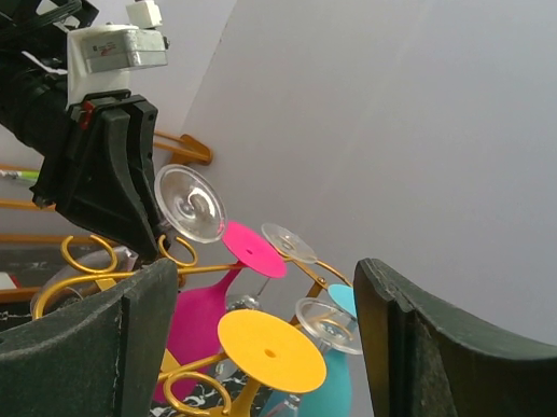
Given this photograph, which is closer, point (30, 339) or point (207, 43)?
point (30, 339)

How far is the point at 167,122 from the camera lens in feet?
3.091

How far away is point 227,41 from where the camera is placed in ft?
3.042

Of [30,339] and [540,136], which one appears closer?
[30,339]

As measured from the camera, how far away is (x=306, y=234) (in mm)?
818

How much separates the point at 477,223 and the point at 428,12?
0.367 m

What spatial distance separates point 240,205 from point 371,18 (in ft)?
1.438

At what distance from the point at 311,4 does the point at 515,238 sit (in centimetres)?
56.7

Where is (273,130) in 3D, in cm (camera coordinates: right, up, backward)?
(-1.1, 15.7, -86.6)

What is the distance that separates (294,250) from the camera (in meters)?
0.449

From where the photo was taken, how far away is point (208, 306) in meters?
0.392

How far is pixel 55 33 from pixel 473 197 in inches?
23.70

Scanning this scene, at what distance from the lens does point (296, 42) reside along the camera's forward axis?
0.844 m

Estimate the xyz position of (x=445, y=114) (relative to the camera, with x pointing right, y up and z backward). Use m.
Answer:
(0.277, 0.155, -0.696)

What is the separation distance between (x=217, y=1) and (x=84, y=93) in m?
0.669

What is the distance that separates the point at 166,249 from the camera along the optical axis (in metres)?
0.365

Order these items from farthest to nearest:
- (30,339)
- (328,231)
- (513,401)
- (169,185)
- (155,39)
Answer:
1. (328,231)
2. (169,185)
3. (155,39)
4. (30,339)
5. (513,401)

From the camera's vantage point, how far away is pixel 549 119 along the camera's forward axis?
0.618 meters

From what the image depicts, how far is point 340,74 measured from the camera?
0.794 metres

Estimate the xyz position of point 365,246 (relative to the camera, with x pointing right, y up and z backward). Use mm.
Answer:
(157, -68, -757)

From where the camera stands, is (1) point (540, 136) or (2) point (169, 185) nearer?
(2) point (169, 185)

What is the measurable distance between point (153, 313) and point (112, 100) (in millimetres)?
240

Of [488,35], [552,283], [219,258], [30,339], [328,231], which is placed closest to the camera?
[30,339]
